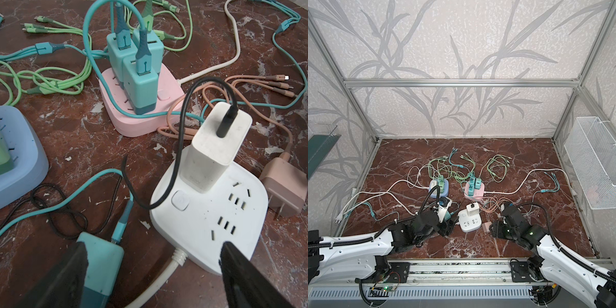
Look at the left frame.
Give me the in-plane correction for aiming the gripper at the loose teal plug at [101, 265]. Tell me briefly. 41 millimetres left and 55 millimetres down, roughly.
Give me the in-plane correction for aiming the gripper at the pink socket block at [131, 126]. Tell me briefly. 24 millimetres left and 13 millimetres up, roughly.
How far is the white socket block at [207, 212] from the end effector fingertips? Tell me briefly. My estimate: 88 millimetres.
From the wrist camera view, is the blue socket block at [20, 174] on the gripper's left side? Reply YES or NO. YES
